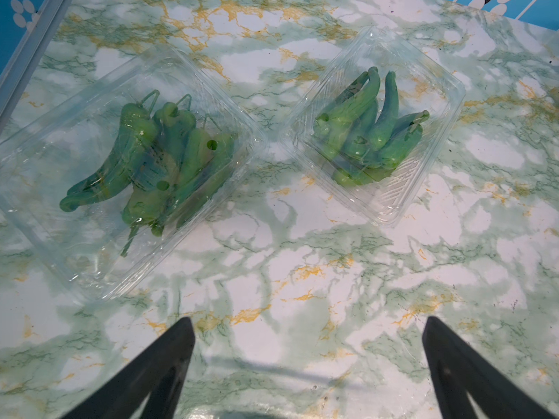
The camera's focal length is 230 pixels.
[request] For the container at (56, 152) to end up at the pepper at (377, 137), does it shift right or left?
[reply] Right.
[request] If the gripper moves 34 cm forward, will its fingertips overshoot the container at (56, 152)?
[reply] Yes.
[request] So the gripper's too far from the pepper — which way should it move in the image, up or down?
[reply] Up.
